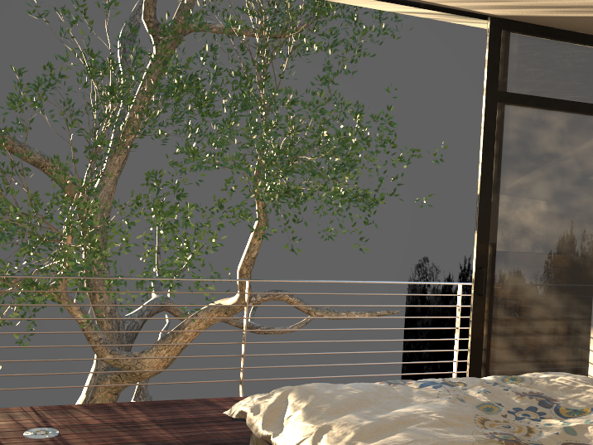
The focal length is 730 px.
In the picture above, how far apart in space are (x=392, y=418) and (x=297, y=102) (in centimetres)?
576

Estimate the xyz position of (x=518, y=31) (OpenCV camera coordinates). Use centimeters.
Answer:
(133, -115, 428)

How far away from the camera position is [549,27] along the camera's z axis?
4360 millimetres

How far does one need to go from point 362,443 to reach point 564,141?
282cm

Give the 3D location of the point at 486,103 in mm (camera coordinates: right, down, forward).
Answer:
(1120, -698, 4237)

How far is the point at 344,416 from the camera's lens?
260 centimetres

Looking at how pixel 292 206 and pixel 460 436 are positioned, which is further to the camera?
pixel 292 206

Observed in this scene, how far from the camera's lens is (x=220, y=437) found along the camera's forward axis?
4061 mm

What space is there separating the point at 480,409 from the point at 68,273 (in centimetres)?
523

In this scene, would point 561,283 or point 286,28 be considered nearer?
point 561,283

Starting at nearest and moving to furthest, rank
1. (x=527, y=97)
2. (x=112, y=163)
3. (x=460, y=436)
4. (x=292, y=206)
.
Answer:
(x=460, y=436)
(x=527, y=97)
(x=292, y=206)
(x=112, y=163)

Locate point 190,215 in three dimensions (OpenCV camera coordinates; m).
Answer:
(-1.09, -0.08, 7.63)

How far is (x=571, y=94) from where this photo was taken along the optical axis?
14.6 ft

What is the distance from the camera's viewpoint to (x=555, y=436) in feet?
8.21

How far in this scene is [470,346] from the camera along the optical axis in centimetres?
429

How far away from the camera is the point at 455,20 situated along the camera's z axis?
480 centimetres

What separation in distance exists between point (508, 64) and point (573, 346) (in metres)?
1.81

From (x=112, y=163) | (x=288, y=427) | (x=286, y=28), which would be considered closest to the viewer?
(x=288, y=427)

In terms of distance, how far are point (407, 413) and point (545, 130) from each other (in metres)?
2.46

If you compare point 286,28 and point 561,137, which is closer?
point 561,137

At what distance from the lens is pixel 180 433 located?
4.10 m

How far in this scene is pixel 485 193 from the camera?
4.27 meters

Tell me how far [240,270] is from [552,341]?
20.6ft
